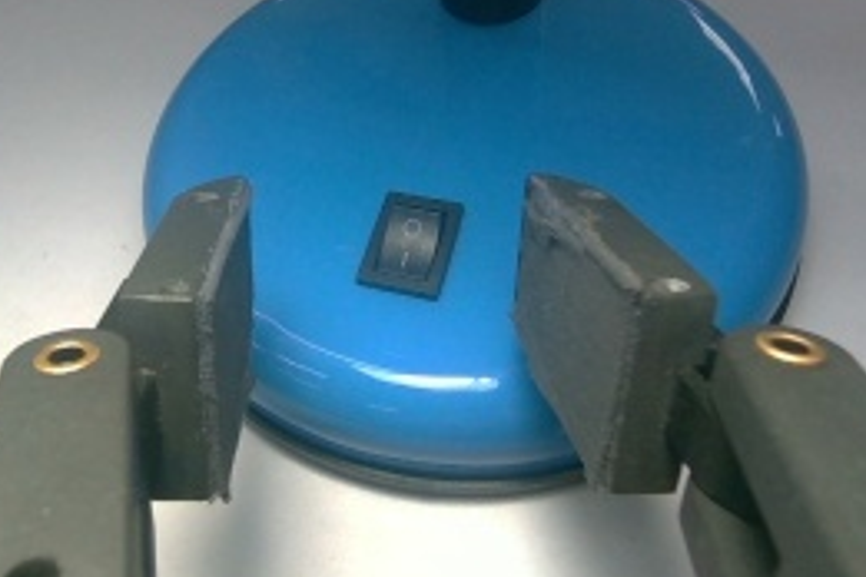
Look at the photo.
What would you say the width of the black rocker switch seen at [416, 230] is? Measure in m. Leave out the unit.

0.015

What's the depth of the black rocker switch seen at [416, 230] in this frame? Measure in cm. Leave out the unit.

13.3

